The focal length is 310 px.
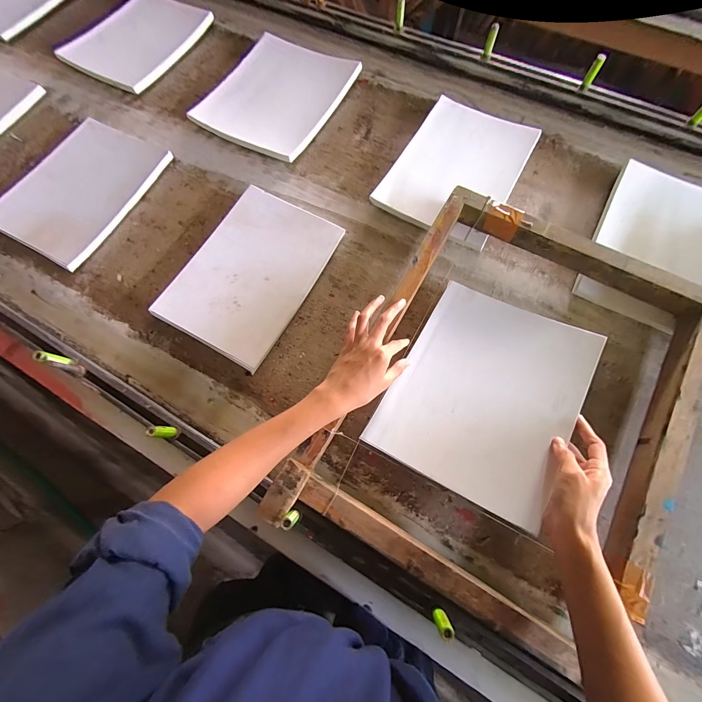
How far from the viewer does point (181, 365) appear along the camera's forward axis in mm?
464

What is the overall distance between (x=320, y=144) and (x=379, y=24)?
318 mm

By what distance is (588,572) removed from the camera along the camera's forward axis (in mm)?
293

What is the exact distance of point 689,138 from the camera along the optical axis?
54.1cm

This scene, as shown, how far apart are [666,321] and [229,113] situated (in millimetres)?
812

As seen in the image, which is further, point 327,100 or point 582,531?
point 327,100

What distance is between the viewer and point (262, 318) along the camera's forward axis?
0.465m

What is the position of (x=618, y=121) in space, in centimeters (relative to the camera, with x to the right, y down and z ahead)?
(49.2, -42.2, 56.9)

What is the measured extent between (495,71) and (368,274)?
0.501 metres

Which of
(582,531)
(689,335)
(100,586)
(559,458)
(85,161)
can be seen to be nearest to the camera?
(100,586)

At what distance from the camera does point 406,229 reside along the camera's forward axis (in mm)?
527

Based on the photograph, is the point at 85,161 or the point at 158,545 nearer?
the point at 158,545

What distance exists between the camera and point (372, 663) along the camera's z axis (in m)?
0.225

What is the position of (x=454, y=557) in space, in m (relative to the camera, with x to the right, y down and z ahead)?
(0.128, 0.255, 0.382)

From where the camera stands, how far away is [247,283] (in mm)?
489

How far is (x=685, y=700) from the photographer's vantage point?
335mm

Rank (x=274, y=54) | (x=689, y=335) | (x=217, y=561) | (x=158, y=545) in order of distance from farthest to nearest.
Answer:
(x=217, y=561) → (x=274, y=54) → (x=689, y=335) → (x=158, y=545)

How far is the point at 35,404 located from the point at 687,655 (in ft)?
4.936

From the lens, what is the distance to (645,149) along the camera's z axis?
55.5cm

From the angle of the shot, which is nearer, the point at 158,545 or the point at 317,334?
the point at 158,545

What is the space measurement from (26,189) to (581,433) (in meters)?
0.967

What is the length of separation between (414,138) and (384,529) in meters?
0.622

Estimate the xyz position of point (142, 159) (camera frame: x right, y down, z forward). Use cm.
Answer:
(-38.4, -35.4, 57.1)
